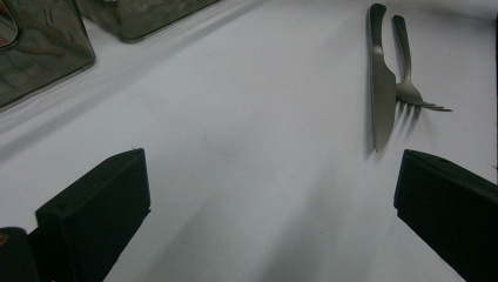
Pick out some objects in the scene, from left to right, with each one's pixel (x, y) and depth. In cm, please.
1. clear plastic container: [45, 42]; 14.1 cm
2. metal table knife: [383, 81]; 20.4 cm
3. metal fork: [406, 93]; 20.0 cm

